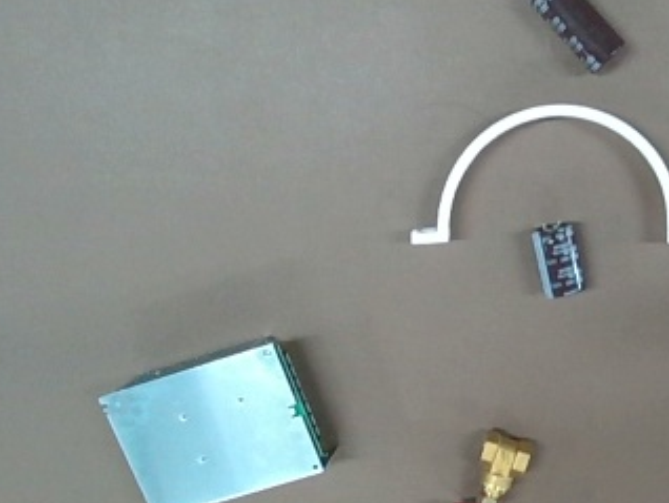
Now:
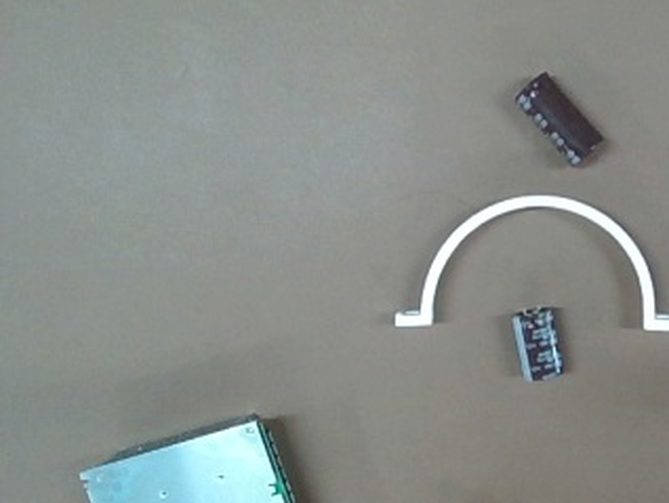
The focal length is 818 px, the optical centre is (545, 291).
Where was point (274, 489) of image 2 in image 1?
[294, 411]
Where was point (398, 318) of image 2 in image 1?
[414, 236]
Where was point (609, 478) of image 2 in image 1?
[632, 395]
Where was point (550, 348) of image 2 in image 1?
[570, 264]
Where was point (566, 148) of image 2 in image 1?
[586, 53]
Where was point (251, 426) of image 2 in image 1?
[268, 348]
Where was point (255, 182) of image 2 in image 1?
[261, 95]
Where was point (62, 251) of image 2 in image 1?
[65, 172]
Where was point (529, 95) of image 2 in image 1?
out of view
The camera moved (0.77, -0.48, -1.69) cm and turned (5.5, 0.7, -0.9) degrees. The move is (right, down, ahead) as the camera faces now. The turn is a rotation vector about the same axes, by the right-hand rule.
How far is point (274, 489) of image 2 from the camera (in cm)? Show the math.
In image 1: (294, 411)
Lens distortion: small
With the camera's turn undone = (294, 411) rotated by (-5.5, -0.7, 0.9) degrees = (276, 489)
Parallax in x = 276 - 274 = 2 px, too small to triangulate
Estimated depth: about 56.5 cm
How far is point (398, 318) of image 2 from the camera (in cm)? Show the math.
In image 1: (414, 236)
Lens distortion: small
With the camera's turn undone = (414, 236) rotated by (-5.5, -0.7, 0.9) degrees = (404, 312)
Parallax in x = 404 - 398 = 6 px, too small to triangulate
Estimated depth: about 56.4 cm
